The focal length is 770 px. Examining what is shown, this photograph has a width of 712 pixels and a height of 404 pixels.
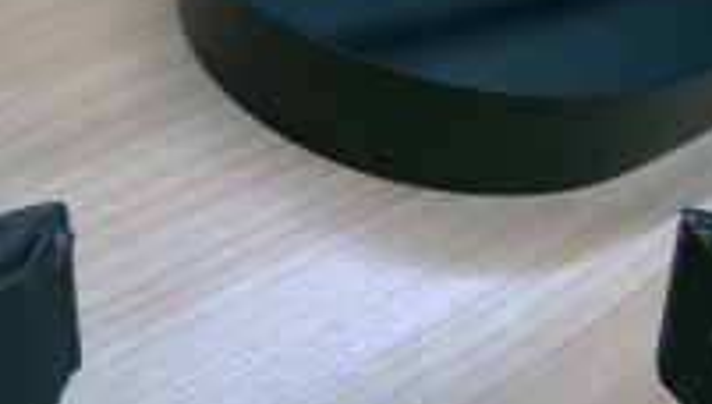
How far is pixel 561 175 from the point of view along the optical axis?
0.579 feet

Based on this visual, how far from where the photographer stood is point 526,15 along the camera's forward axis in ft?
0.734

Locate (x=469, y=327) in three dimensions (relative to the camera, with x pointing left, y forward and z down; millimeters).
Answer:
(-22, 153, 25)

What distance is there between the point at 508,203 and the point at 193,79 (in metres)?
0.082

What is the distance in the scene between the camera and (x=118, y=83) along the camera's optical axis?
0.185 m

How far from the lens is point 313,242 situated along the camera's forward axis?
0.162 meters

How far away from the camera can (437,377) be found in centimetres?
14.5

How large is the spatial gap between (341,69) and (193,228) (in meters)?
0.045

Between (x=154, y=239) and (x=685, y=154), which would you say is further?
(x=685, y=154)

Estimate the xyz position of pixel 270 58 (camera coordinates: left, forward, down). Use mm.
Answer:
(19, 169, -32)

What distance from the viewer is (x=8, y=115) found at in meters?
0.173

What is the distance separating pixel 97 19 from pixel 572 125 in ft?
0.406

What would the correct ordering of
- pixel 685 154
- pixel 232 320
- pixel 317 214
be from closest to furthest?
1. pixel 232 320
2. pixel 317 214
3. pixel 685 154

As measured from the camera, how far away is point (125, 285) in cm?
14.8

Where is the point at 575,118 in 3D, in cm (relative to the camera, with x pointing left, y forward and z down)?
(-4.5, 16.2, -1.7)

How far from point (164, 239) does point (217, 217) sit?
0.041 ft

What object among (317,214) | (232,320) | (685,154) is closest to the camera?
(232,320)

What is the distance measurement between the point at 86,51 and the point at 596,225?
131mm

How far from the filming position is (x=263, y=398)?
13.7cm

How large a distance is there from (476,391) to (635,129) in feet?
0.229

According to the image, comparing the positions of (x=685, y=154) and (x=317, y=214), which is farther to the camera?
(x=685, y=154)

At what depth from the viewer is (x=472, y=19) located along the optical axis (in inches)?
8.64
